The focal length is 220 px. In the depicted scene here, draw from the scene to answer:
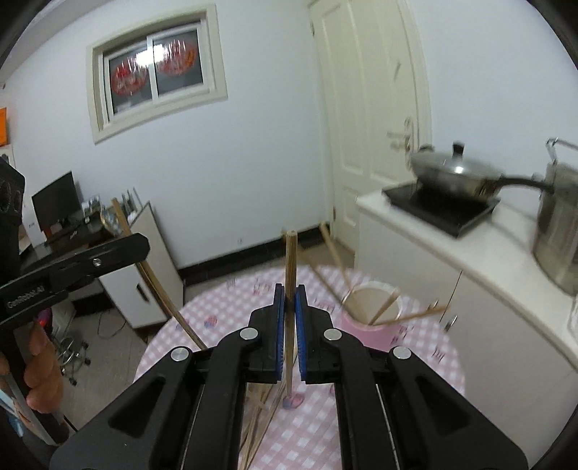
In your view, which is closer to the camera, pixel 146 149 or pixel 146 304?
pixel 146 304

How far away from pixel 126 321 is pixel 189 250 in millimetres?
757

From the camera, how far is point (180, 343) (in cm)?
35.6

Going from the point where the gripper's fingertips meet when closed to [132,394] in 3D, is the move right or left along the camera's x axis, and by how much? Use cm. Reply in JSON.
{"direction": "left", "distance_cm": 4.6}

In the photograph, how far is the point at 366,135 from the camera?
3.759 feet

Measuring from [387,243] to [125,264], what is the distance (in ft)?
1.926

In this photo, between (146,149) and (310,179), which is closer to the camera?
(146,149)

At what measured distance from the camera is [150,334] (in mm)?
1140

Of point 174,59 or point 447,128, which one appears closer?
point 447,128

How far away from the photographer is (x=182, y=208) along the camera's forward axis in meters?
1.480

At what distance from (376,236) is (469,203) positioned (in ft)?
0.949

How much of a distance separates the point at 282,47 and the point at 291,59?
123 mm

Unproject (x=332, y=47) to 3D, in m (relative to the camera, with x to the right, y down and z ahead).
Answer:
(0.289, -1.219, 1.044)

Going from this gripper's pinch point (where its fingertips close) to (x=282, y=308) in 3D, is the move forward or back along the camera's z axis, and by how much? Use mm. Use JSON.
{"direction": "back", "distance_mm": 32}

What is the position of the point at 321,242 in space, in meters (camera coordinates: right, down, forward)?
(0.289, 0.056, 1.924)

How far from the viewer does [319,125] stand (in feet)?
5.088

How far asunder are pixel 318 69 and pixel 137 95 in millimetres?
1329

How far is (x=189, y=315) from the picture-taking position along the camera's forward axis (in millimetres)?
423

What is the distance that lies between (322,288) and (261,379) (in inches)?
15.71

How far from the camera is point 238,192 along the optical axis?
1582 mm

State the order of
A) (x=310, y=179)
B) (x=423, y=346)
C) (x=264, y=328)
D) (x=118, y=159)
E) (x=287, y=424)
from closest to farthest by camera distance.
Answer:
1. (x=264, y=328)
2. (x=287, y=424)
3. (x=423, y=346)
4. (x=118, y=159)
5. (x=310, y=179)

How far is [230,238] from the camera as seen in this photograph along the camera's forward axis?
1713mm

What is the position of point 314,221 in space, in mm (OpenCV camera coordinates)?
(224, -123, 1904)

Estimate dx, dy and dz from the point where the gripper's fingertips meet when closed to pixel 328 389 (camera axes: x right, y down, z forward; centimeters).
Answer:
(5.7, 18.2, 13.0)

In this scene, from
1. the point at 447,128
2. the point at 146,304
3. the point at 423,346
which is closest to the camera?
the point at 423,346

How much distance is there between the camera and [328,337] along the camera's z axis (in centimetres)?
7.8

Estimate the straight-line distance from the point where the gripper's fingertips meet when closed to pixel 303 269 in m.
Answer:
0.391
